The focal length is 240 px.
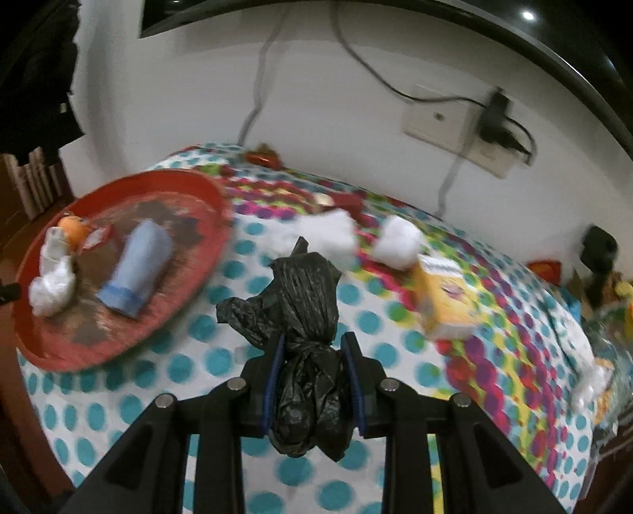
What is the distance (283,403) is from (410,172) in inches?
14.51

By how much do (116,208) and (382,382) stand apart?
428 mm

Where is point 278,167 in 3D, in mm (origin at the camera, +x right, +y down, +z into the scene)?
(-61, -193, 413)

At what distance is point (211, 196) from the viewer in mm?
291

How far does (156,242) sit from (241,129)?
1.068 feet

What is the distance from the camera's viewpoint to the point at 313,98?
1.041 ft

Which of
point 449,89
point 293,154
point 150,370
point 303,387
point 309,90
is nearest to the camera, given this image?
point 303,387

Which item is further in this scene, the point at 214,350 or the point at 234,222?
the point at 234,222

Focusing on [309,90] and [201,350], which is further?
[309,90]

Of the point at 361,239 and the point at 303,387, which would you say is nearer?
the point at 303,387

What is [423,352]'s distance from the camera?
0.647ft

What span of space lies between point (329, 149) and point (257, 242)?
0.22m

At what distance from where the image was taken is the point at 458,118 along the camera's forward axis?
0.24m

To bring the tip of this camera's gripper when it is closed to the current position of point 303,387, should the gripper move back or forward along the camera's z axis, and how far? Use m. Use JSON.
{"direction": "back", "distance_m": 0.044}

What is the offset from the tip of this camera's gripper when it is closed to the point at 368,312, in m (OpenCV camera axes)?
(0.051, 0.001, 0.092)

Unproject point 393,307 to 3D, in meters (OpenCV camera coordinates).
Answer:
(0.080, 0.034, 0.229)

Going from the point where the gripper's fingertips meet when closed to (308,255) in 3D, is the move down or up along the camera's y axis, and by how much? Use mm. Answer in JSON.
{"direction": "up", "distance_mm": 46}

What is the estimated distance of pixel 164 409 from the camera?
0.182ft

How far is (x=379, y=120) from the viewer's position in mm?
303

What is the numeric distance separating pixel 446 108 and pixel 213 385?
1.365ft

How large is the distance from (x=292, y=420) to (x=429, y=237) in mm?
319

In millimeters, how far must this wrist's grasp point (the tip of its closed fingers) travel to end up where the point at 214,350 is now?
96

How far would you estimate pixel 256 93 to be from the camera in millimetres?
342

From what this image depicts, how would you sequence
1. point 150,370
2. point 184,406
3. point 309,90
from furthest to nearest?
point 309,90 > point 150,370 > point 184,406

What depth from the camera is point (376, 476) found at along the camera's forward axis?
0.12 m

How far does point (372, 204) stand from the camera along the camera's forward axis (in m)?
0.36

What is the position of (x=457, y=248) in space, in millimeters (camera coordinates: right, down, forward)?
(217, -37, 314)
